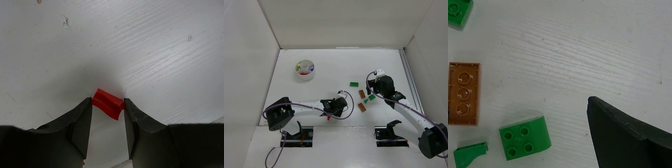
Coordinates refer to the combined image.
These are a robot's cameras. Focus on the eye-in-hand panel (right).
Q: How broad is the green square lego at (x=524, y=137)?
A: 3.2 cm.
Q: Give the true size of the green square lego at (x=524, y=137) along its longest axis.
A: 4.7 cm.
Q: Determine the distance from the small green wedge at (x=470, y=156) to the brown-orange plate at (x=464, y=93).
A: 6.3 cm.
